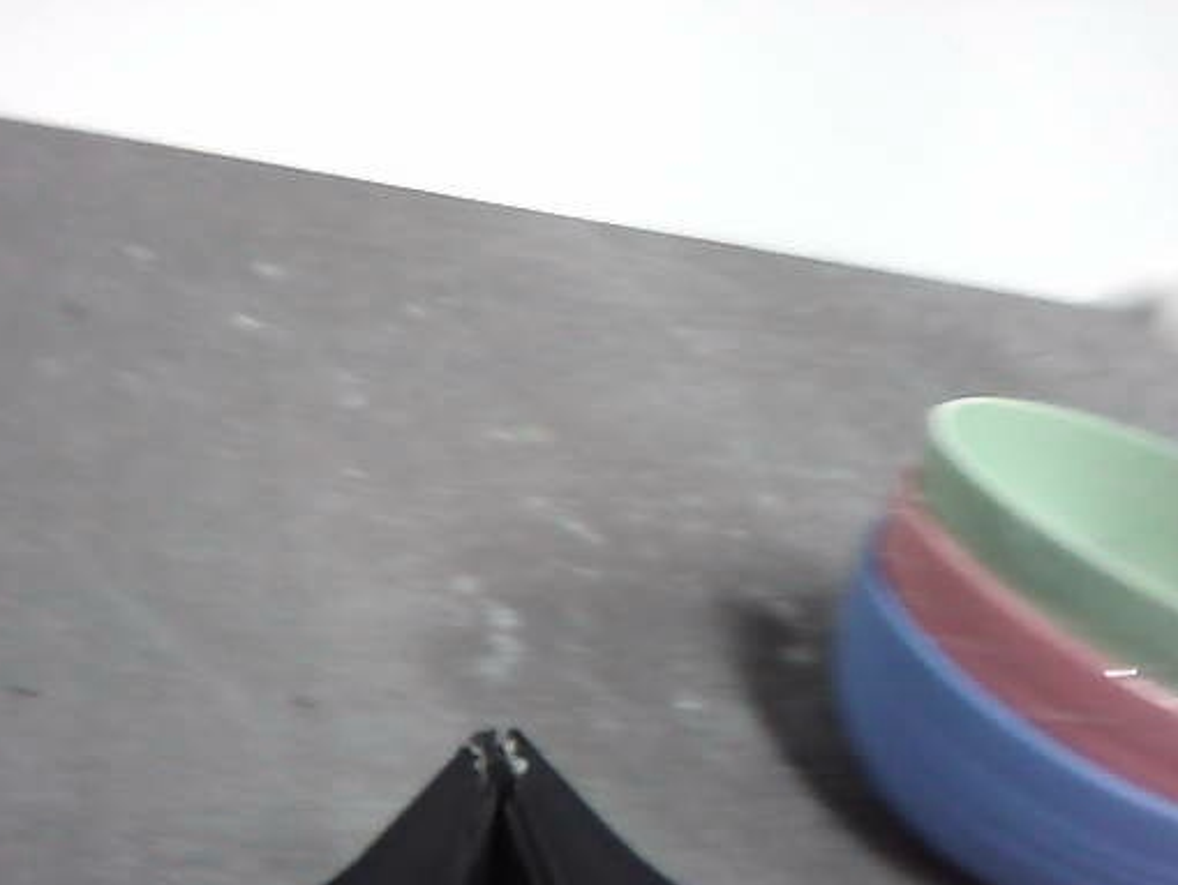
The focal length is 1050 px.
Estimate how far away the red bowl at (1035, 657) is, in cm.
25.4
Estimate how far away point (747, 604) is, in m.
0.42
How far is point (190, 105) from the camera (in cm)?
71.1
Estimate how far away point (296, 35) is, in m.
0.70
